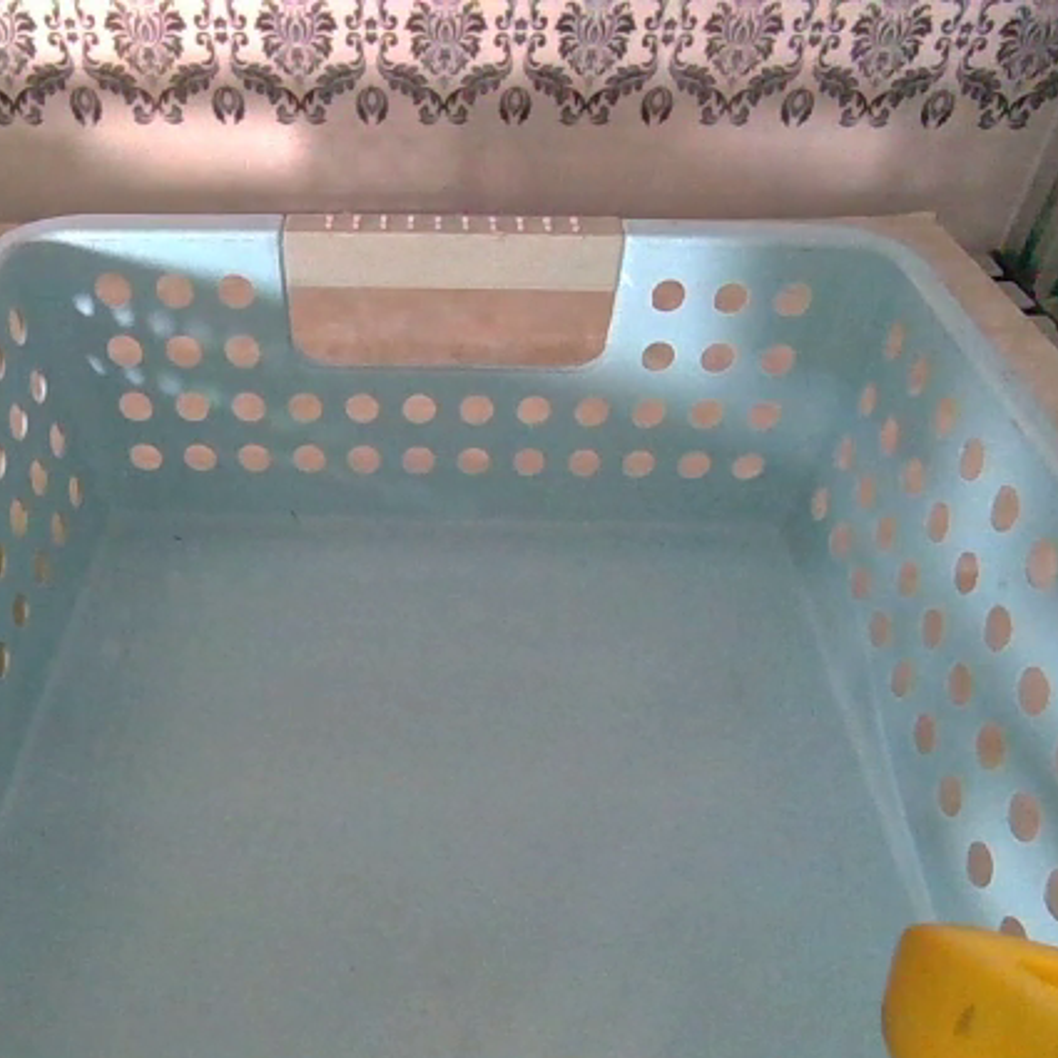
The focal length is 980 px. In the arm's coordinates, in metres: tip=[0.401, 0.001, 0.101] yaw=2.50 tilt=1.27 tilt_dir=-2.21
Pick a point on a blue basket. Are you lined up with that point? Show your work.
Blue basket: at (454, 250)
Spot straight below the gripper: below the picture
Gap right in the picture ≈ 0.012 m
Gap up in the picture ≈ 0.184 m
Picture right, in the arm's axes = (cos(yaw), sin(yaw)) = (cos(2.50), sin(2.50)) = (-0.801, 0.598)
Picture up, in the arm's axes = (-sin(yaw), cos(yaw)) = (-0.598, -0.801)
Move = gap right · picture right + gap up · picture up = 0.012 · (-0.801, 0.598) + 0.184 · (-0.598, -0.801) = (-0.120, -0.140) m
Target = tip + move = (0.401, 0.001) + (-0.120, -0.140) = (0.281, -0.139) m
Distance to move = √((-0.120)² + (-0.140)²) = 0.184 m
Lined up (within 0.02 m)? 0.184 ≥ 0.02, so no
